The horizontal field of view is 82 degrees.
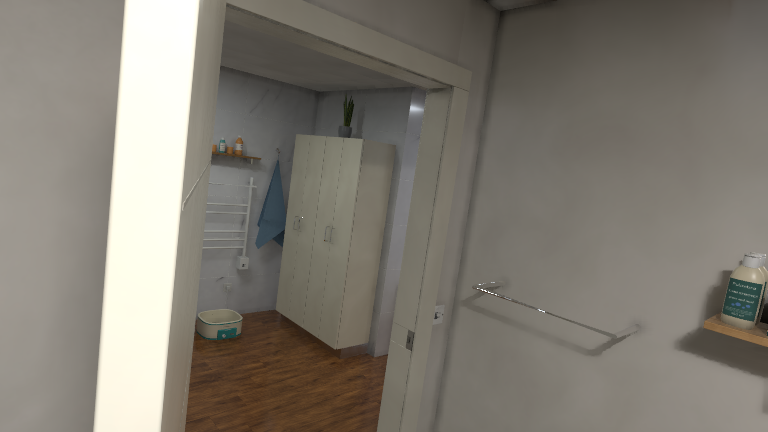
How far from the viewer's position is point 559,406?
160.9cm

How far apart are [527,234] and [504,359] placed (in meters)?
0.51

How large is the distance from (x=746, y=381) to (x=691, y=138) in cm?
70.4

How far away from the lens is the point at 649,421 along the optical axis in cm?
139.6

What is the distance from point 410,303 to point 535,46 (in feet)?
3.73

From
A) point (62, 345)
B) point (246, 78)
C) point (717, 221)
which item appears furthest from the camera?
point (246, 78)

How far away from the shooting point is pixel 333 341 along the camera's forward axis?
3807 millimetres

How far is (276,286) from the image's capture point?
480.5cm

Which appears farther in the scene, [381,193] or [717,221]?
[381,193]

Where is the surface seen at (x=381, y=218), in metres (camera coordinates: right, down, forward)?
(-0.022, 0.022, 3.886)

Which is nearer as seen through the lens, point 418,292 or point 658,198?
point 658,198

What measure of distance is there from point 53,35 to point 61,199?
33.6 centimetres

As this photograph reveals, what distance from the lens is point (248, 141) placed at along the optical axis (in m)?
4.31

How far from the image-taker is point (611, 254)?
4.901ft

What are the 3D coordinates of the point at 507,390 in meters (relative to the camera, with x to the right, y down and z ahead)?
(0.492, 0.695, 1.766)

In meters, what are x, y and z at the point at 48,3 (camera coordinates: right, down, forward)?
(-0.669, -0.424, 0.884)

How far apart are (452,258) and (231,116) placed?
304.3 centimetres

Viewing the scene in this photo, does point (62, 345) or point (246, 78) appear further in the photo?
point (246, 78)

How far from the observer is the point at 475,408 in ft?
6.15

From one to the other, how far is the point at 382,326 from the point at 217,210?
1.90m

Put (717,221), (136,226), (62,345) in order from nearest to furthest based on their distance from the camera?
(136,226) < (62,345) < (717,221)

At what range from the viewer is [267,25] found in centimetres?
122.4

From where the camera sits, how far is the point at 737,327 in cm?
111.1
